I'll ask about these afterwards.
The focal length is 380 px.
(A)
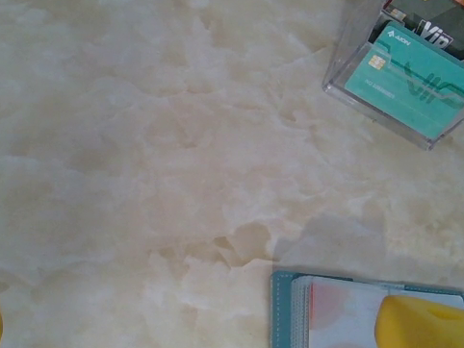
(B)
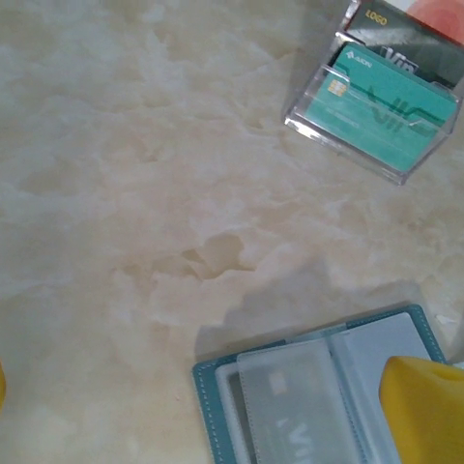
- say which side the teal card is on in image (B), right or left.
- right
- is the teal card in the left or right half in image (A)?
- right
